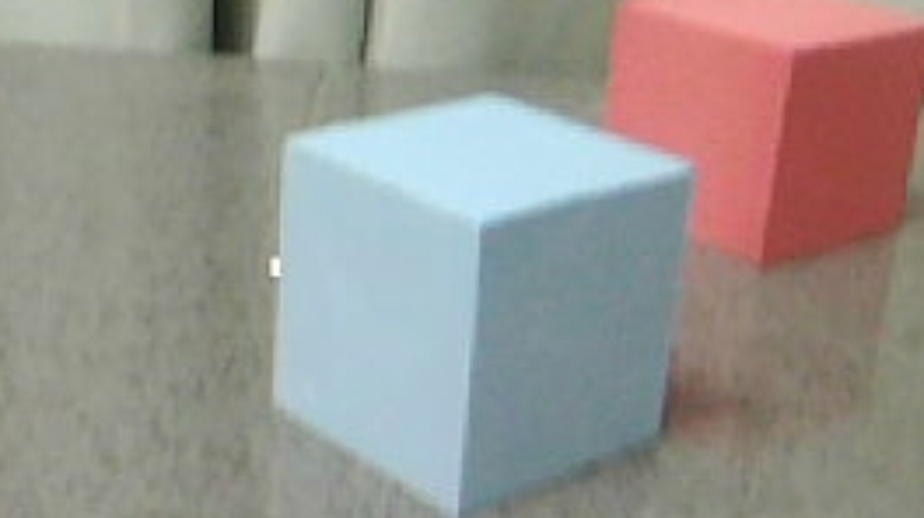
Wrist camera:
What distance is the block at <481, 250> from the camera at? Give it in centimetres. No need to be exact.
32 centimetres.
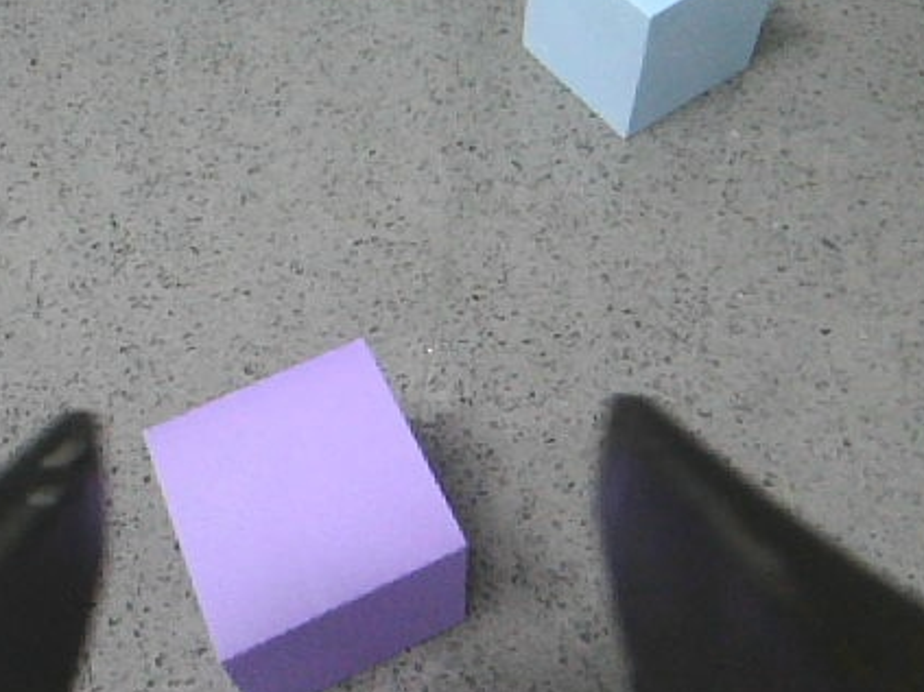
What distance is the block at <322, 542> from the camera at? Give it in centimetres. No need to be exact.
25 centimetres.
